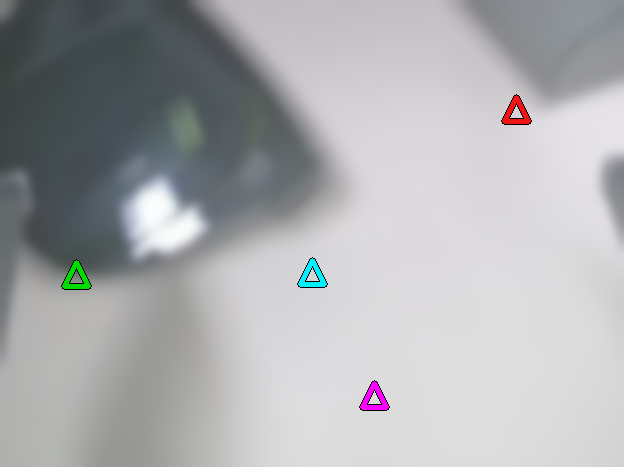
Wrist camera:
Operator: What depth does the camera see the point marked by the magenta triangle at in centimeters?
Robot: 13.4 cm
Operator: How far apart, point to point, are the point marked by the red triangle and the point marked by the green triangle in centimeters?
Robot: 9.4 cm
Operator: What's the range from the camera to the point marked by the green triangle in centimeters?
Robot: 13.7 cm
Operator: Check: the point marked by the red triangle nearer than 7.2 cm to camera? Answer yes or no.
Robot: no
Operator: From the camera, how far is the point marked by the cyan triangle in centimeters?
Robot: 14.4 cm
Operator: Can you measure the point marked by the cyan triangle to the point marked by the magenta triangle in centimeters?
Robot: 2.3 cm
